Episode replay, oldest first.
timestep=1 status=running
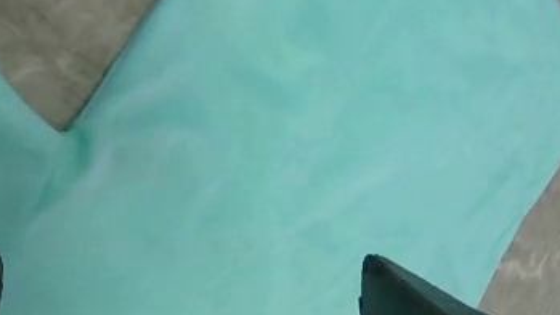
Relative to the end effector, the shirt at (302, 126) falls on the right.
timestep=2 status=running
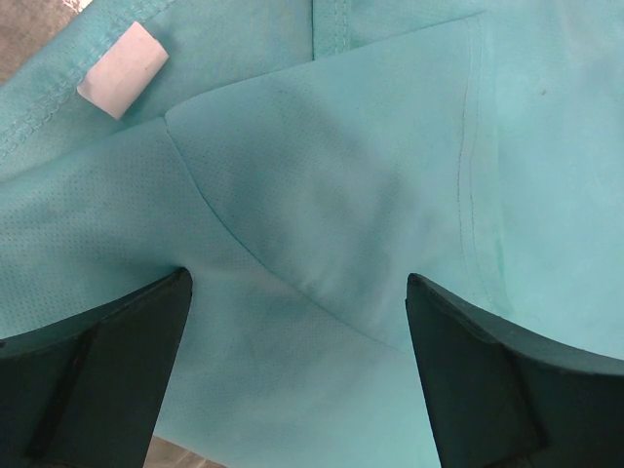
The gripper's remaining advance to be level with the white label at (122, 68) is 3.3 cm.
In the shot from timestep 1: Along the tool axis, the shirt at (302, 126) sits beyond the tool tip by 19.0 cm.
